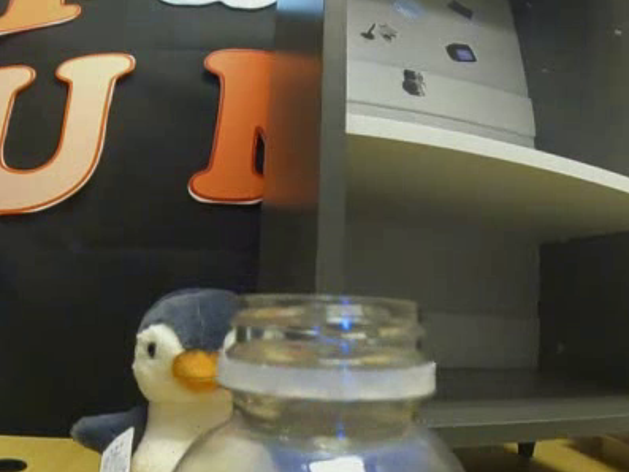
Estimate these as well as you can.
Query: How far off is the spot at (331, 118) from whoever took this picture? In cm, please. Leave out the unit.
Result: 29.0
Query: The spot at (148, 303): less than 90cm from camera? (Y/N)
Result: Y.
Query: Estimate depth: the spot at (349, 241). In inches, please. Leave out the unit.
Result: 21.6
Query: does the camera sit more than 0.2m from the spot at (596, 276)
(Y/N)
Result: Y.
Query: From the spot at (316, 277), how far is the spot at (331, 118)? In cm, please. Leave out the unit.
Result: 10.7
